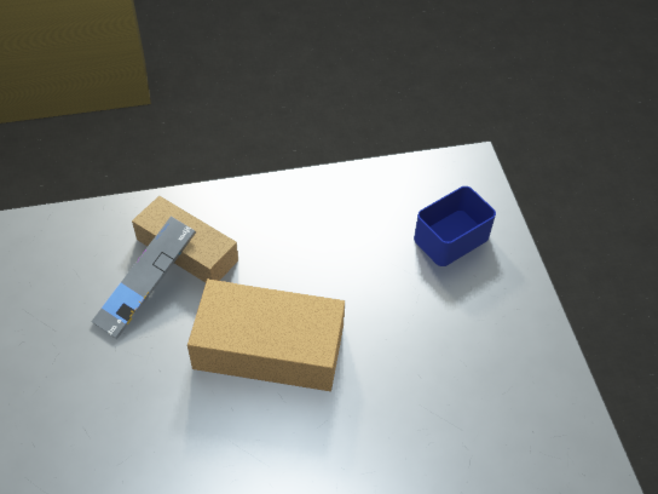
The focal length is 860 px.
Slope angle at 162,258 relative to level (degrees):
17
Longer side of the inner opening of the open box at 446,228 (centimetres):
9
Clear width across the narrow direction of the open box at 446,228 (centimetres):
6
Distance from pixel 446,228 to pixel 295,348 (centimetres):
31
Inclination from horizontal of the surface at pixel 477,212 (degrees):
89
